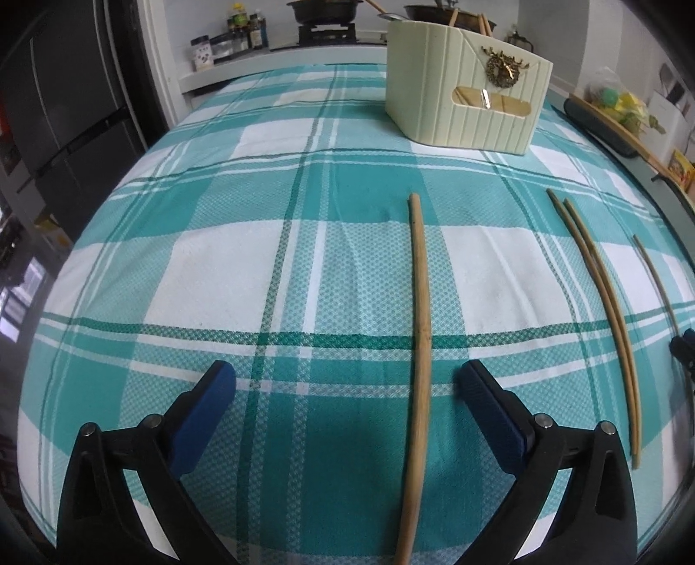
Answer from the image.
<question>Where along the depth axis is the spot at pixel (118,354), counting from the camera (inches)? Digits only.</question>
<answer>4.3</answer>
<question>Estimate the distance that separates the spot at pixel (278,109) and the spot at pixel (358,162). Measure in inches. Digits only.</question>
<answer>7.6</answer>
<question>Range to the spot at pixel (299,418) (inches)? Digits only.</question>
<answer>3.8</answer>
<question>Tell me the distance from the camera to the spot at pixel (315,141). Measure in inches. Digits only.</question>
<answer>8.7</answer>
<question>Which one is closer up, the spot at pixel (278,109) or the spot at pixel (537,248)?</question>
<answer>spot at pixel (537,248)</answer>
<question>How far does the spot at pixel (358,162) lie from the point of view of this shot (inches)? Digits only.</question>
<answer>7.7</answer>
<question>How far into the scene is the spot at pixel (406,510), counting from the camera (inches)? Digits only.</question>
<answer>2.8</answer>
